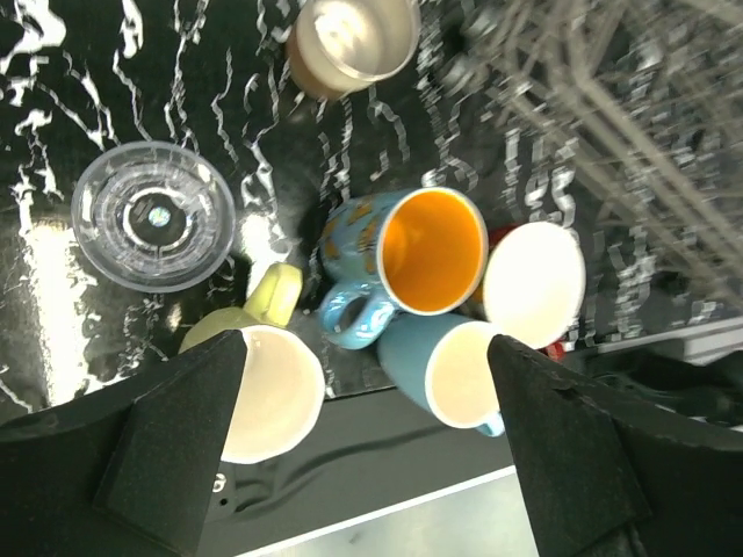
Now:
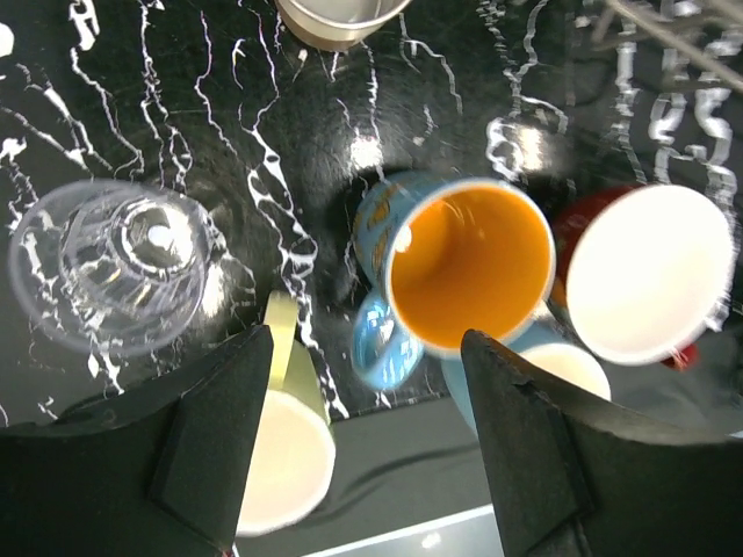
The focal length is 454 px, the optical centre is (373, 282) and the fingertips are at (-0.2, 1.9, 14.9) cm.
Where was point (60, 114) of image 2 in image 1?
[91, 101]
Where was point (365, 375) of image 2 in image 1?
[337, 338]
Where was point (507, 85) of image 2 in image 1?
[436, 150]
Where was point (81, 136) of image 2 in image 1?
[106, 122]
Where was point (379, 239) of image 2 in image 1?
[368, 225]
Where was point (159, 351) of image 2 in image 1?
[133, 326]
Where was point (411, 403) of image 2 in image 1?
[352, 395]
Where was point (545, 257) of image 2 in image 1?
[477, 255]
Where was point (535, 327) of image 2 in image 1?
[453, 316]
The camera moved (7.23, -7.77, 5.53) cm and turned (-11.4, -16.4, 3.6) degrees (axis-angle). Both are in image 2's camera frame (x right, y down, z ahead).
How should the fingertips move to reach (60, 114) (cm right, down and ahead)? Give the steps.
Same point in image 1: (91, 101)
Lens distortion: small
Corrected for the turn = (91, 101) rotated by (11.4, 16.4, -3.6) degrees = (218, 33)
Shift in x = 218 - 60 = 158 px
Pixels from centre = 218 - 373 = -155 px
Depth = (focal length * move right - pixels from centre * move ahead) / shift = (454 * 7.23 - (-155) * 5.53) / 158 = (3282.42 - (-857.15)) / 158 = 4139.57 / 158 = 26.2 cm
Right of the camera ~ -18.3 cm
Down from the camera ~ -9.9 cm
Offset = (right, down, depth) - fingertips = (-18.3, -9.9, 26.2) - (-0.2, 1.9, 14.9) = (-18.1, -11.8, 11.3) cm
Between the fingers? no
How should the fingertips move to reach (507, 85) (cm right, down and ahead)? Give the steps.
Same point in image 1: (436, 150)
Lens distortion: small
Corrected for the turn = (436, 150) rotated by (11.4, 16.4, -3.6) degrees = (577, 18)
Shift in x = 577 - 507 = 70 px
Pixels from centre = 577 - 373 = 204 px
Depth = (focal length * move right - pixels from centre * move ahead) / shift = (454 * 7.23 - 204 * 5.53) / 70 = (3282.42 - 1128.12) / 70 = 2154.3 / 70 = 30.8 cm
Right of the camera ~ 9.2 cm
Down from the camera ~ -13.5 cm
Offset = (right, down, depth) - fingertips = (9.2, -13.5, 30.8) - (-0.2, 1.9, 14.9) = (9.4, -15.4, 15.9) cm
Between the fingers? no
